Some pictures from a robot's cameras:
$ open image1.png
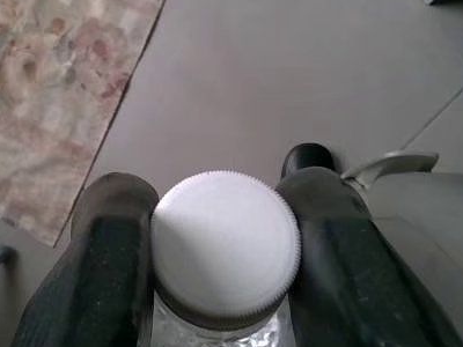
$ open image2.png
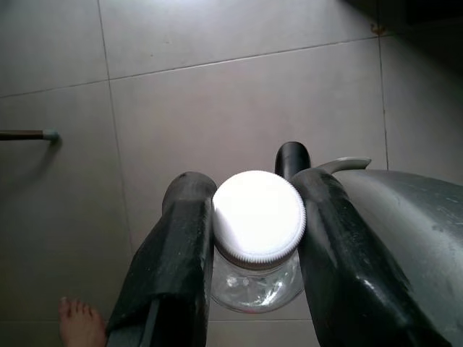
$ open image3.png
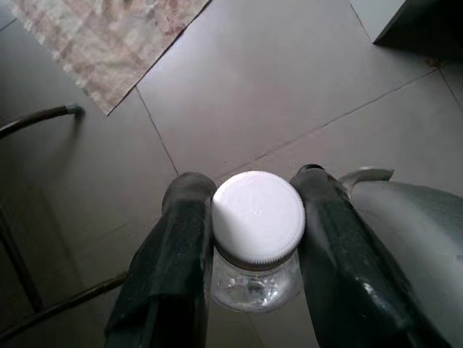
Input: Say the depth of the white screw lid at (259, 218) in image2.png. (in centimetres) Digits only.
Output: 8.1
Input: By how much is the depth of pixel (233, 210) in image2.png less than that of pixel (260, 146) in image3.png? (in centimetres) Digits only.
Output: 55.8
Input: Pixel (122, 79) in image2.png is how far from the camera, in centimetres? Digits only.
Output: 67.2
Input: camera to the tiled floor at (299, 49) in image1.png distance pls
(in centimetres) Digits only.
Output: 63.5
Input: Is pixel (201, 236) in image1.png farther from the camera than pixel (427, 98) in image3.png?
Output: Nope
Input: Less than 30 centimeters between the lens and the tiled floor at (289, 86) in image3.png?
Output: Nope
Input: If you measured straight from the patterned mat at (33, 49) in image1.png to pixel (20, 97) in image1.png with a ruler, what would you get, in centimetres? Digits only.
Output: 7.4
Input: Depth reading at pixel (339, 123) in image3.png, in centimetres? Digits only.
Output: 60.9
